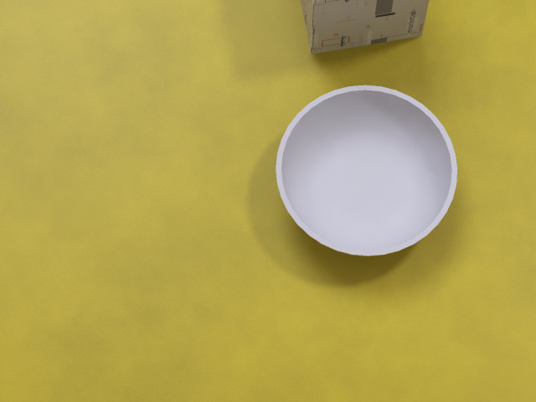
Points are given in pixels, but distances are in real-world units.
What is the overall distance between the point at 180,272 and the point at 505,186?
7.43 inches

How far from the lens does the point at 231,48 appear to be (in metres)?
0.925

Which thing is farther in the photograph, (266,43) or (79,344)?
(266,43)

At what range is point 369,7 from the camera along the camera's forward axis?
876 millimetres

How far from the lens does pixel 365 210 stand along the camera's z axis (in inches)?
34.96

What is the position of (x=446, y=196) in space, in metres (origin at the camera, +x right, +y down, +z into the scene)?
(0.097, -0.002, 0.867)

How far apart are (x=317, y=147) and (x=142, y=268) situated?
11.9 centimetres

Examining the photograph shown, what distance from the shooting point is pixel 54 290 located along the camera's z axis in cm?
87.8

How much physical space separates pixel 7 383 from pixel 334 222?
0.199 m

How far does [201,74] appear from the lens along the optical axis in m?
0.919

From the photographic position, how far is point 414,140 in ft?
2.934

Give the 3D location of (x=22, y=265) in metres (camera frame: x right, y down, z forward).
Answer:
(-0.136, 0.035, 0.882)

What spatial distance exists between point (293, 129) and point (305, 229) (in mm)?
58

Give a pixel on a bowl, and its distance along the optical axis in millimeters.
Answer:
(366, 170), 896 millimeters

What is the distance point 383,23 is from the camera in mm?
900

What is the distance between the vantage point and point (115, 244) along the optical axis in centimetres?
88.6
